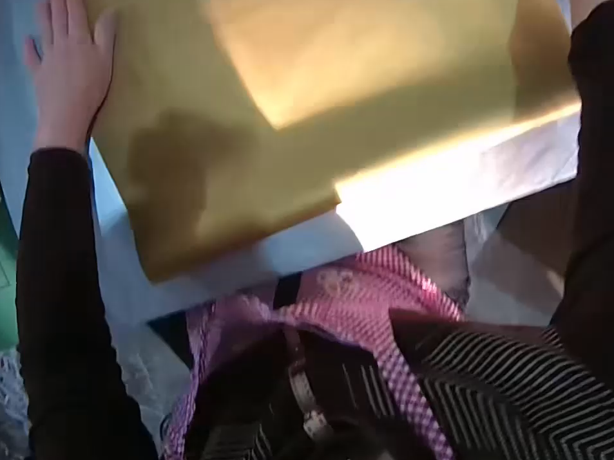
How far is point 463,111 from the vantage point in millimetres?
332

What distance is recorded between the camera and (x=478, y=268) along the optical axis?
3.254 ft

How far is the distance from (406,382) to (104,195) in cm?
32.8

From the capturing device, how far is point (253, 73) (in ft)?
1.09

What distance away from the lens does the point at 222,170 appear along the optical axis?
34.7 centimetres

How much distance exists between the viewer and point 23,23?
0.32 m

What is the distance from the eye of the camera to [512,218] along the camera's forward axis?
0.90 metres

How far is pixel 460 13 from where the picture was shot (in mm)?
314

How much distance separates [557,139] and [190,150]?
15.23 inches

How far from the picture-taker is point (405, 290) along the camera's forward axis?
0.45 m

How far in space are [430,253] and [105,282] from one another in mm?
374

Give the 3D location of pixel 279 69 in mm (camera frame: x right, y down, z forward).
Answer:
(-26, -142, 331)

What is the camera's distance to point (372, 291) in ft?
1.42

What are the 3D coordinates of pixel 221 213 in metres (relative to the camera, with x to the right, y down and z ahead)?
(-0.078, -0.015, 0.356)

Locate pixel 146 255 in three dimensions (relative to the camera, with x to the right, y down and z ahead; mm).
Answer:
(-160, 25, 371)
